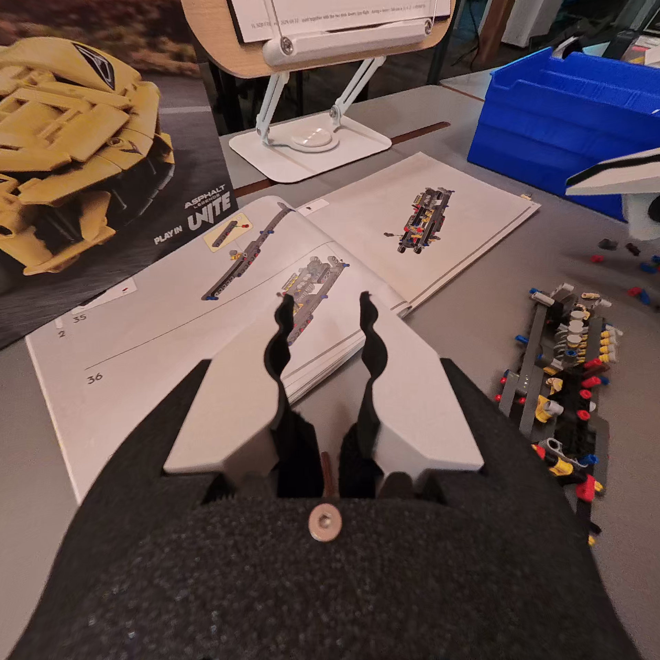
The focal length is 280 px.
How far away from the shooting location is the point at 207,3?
0.230 m

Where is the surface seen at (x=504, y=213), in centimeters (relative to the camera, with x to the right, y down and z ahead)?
(21.9, -14.6, 34.7)

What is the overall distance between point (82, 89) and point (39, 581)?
0.954 ft

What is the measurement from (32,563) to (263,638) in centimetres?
20.5

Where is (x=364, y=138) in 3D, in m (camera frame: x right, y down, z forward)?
(0.057, -0.316, 0.455)

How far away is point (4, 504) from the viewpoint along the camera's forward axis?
0.538 ft

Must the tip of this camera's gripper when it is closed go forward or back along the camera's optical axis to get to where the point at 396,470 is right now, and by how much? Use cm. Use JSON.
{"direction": "back", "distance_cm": 8.3}

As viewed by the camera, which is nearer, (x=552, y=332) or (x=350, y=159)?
(x=552, y=332)

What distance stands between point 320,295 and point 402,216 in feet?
0.551

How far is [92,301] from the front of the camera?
249mm

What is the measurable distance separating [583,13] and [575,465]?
736.1 cm

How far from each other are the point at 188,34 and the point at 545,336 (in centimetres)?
37.4

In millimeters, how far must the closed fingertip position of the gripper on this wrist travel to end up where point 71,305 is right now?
241

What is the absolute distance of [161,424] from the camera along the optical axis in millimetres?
72

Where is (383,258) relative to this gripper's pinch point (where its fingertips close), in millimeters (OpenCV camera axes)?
(56, -60, 136)

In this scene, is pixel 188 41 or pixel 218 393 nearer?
pixel 218 393

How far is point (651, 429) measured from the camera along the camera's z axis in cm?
20.1

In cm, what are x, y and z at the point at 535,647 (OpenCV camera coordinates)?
(2.8, 4.3, 3.7)

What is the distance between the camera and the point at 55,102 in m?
0.174

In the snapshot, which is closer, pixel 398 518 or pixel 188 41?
pixel 398 518

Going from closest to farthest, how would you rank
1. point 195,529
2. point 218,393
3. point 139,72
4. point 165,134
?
point 195,529 < point 218,393 < point 139,72 < point 165,134

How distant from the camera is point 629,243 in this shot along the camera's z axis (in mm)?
317

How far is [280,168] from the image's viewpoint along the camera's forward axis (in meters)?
0.391

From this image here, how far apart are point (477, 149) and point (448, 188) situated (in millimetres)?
98

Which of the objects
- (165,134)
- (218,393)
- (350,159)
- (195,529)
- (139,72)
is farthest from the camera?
(350,159)

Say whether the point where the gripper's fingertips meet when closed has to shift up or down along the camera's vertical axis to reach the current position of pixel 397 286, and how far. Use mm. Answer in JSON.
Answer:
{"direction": "up", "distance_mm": 28}

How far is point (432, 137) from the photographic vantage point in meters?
0.474
